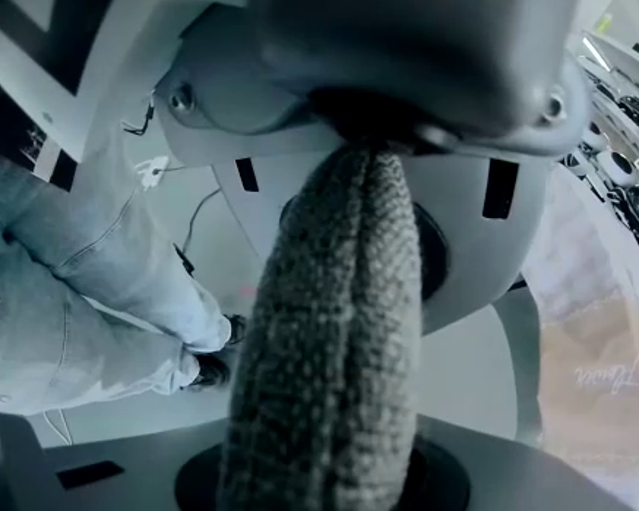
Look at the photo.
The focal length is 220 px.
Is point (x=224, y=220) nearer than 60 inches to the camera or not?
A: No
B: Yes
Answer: B
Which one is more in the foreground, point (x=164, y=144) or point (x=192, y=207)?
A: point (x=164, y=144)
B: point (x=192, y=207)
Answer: B
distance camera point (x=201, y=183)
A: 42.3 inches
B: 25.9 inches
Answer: A
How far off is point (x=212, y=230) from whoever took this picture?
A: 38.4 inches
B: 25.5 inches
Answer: A
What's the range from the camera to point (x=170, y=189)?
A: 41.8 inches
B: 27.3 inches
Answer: A
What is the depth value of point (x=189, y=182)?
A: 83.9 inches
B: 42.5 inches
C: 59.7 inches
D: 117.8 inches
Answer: B
